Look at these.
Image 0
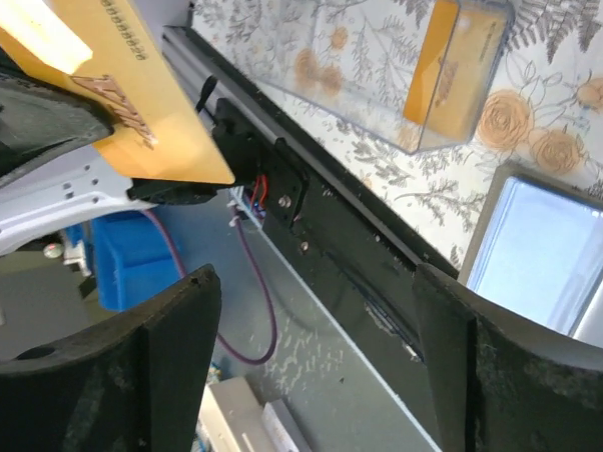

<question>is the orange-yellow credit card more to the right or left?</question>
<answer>Right.</answer>
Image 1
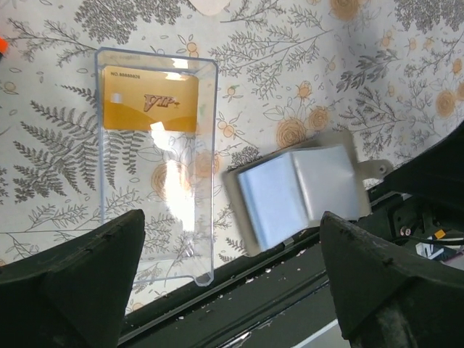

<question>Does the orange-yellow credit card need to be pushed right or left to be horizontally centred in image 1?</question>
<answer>Right.</answer>
